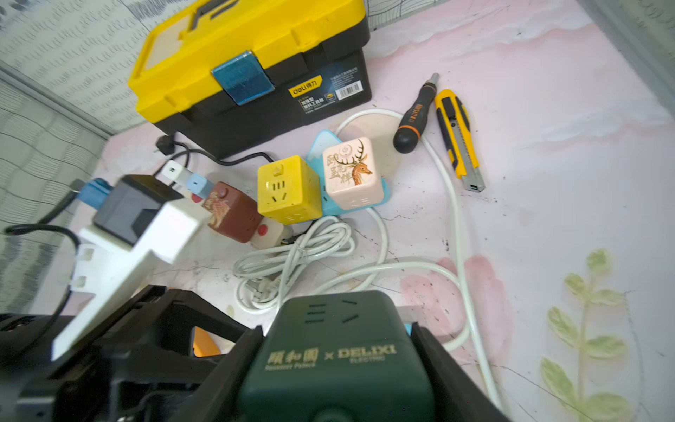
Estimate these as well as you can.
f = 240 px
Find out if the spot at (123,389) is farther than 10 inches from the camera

Nope.

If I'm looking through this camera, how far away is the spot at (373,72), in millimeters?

436

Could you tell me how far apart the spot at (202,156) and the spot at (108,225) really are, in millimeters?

439

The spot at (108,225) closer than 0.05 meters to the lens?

Nope.

